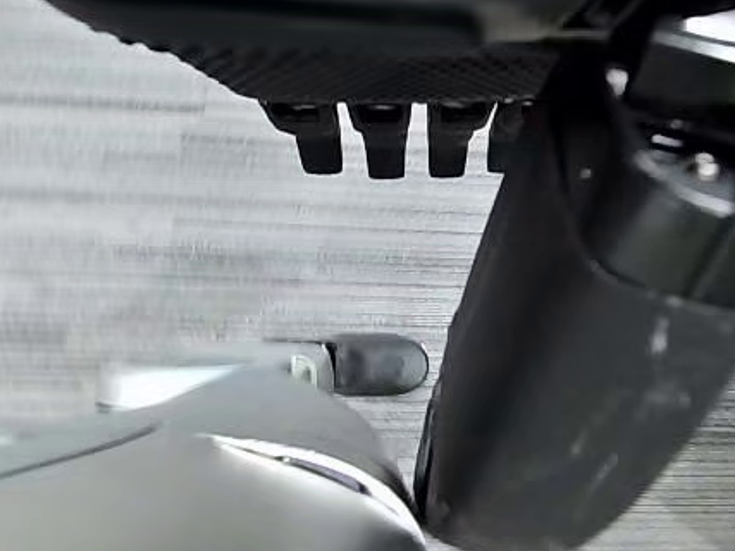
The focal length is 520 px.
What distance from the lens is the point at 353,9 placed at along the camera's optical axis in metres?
0.05

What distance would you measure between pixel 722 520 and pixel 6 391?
760mm

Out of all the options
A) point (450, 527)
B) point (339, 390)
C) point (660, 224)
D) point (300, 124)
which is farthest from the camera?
point (339, 390)

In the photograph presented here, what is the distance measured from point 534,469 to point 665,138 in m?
0.04

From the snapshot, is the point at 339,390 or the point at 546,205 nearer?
the point at 546,205

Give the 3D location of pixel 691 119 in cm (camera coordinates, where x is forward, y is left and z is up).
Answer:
(4.7, -3.1, 1.5)

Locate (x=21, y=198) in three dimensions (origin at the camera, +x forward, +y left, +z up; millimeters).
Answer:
(611, 373, 85)

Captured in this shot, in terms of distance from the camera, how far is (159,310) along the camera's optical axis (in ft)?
1.93

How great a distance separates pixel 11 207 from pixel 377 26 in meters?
0.68

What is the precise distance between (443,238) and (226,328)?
0.25 meters

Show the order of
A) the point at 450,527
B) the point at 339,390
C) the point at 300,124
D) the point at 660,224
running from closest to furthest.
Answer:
1. the point at 660,224
2. the point at 450,527
3. the point at 300,124
4. the point at 339,390

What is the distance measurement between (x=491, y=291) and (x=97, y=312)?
609mm

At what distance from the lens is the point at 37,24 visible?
0.63m

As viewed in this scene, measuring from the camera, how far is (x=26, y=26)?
632 mm

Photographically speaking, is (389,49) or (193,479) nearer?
(389,49)

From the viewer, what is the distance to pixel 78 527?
7.9 centimetres

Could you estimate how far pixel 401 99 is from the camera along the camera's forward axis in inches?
3.35

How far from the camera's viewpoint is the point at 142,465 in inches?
3.70

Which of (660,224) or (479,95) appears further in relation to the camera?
(479,95)

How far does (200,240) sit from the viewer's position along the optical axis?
0.59 m

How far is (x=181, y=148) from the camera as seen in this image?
2.001 feet

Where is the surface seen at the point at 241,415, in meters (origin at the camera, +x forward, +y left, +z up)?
(0.163, 0.037, -0.041)
